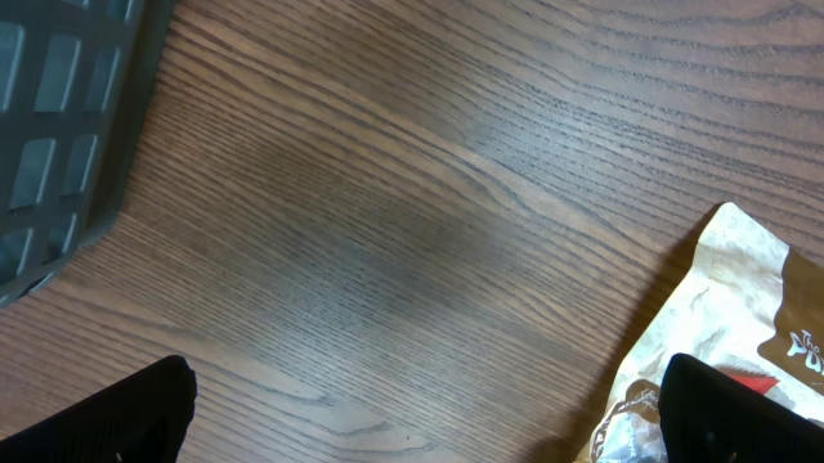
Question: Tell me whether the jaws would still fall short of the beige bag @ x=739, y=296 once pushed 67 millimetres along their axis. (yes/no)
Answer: Yes

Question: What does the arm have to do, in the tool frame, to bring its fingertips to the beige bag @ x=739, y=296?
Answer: 150 millimetres to the right, 38 millimetres down, 88 millimetres forward

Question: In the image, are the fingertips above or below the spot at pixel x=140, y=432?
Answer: Above

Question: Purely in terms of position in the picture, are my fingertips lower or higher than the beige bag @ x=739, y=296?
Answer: Lower

